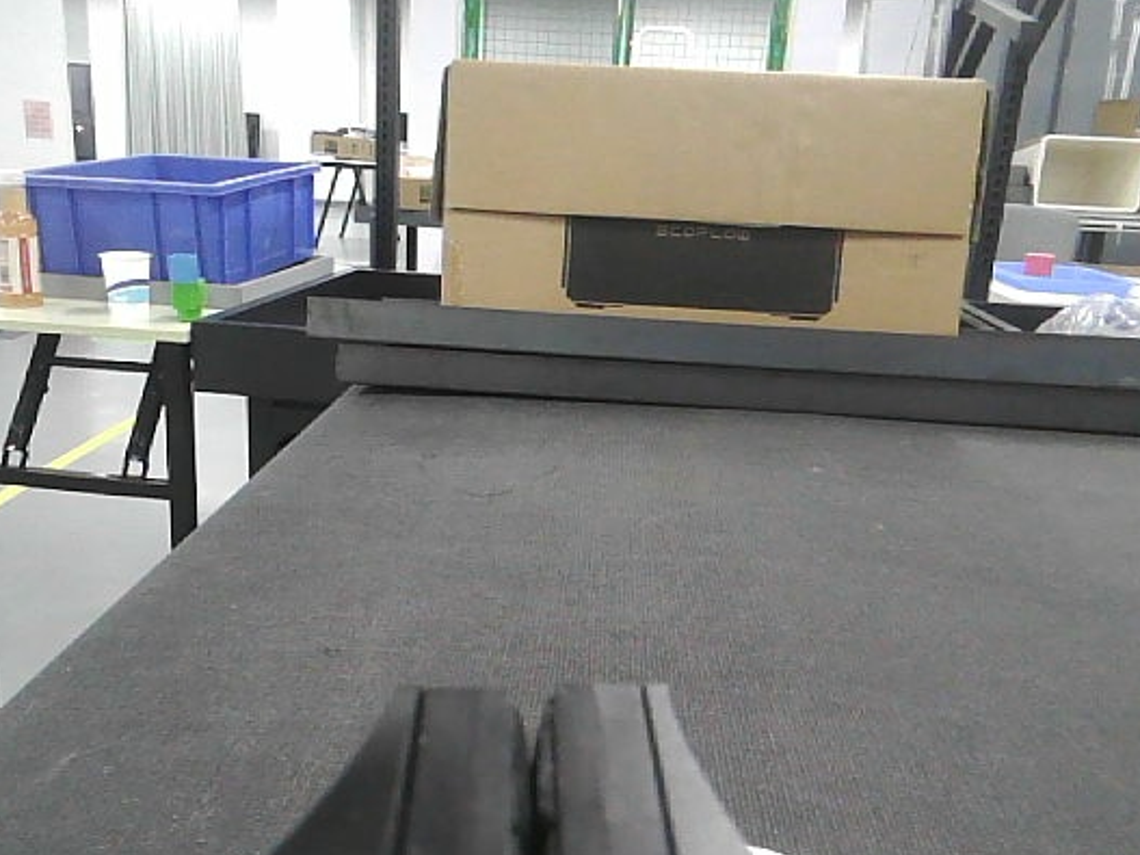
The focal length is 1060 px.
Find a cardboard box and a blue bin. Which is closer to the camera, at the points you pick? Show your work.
Cardboard box: pixel (823, 213), depth ≈ 91.8 cm
Blue bin: pixel (226, 208), depth ≈ 151.8 cm
Comparison: 91.8 < 151.8
Answer: cardboard box
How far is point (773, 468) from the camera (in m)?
0.789
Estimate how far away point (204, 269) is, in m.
1.529
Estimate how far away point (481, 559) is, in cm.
60.8
